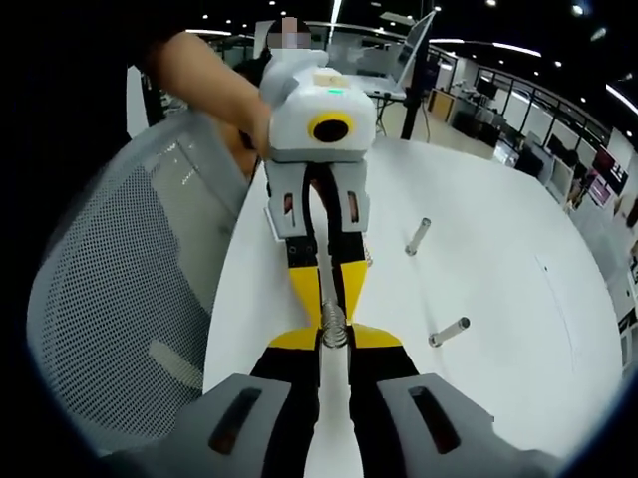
1. Which of these is closer to the viewer: the surface at [473, 147] or the surface at [210, 295]?
surface at [210, 295]
2. Which of these is closer to the viewer: the surface at [428, 145] or the surface at [400, 283]?
surface at [400, 283]
3. Which of these is closer to the viewer: the surface at [314, 203] or the surface at [173, 187]?
surface at [173, 187]
4. In this photo, does the surface at [475, 128] lie less than 200 cm from the point the shot was taken from? Answer yes or no.
no
